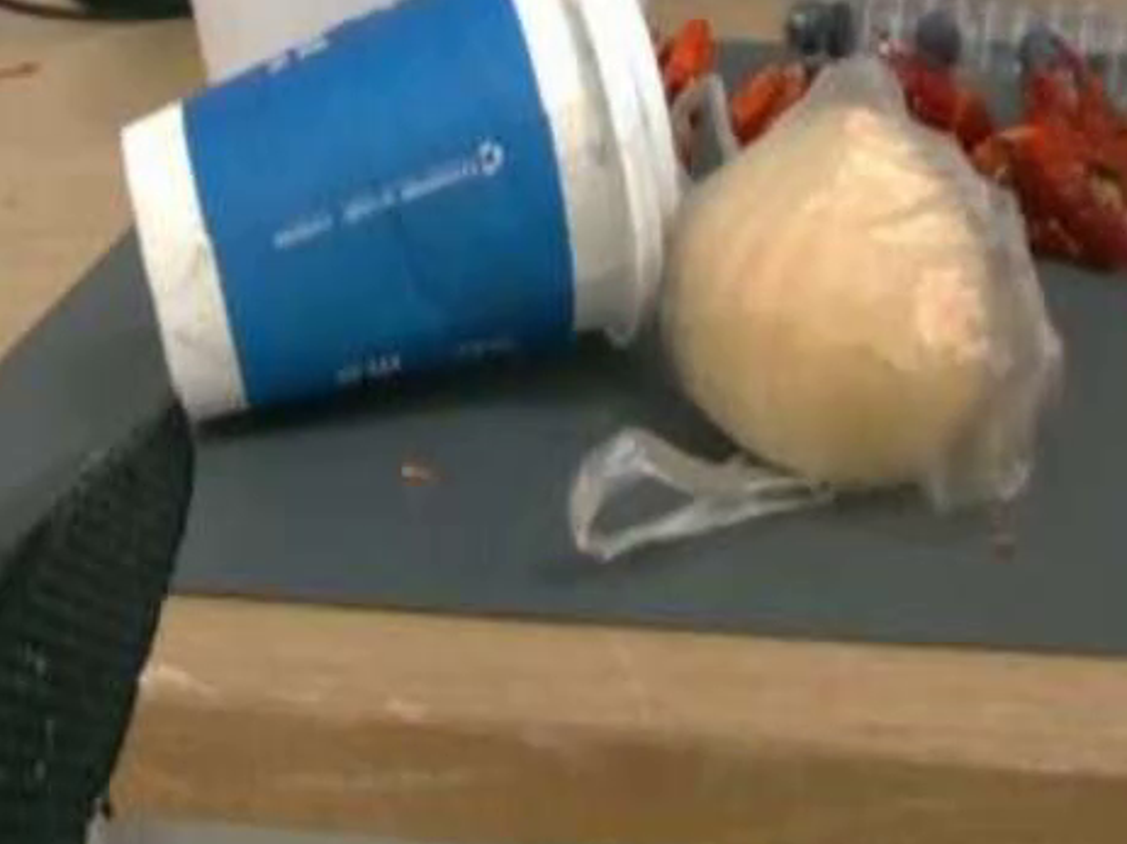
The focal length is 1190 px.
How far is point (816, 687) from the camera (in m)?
0.22
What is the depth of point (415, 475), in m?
0.27
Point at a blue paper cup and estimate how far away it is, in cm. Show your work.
Pixel: (444, 183)
Endpoints: (138, 227), (662, 106)
Size in pixels = √((662 − 138)² + (227 − 106)²) = 538 px
Real size ≈ 12.4 cm
Depth = focal length × real size ÷ size in pixels = 1190 × 12.4 ÷ 538 = 27.4 cm
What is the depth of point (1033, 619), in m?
0.23
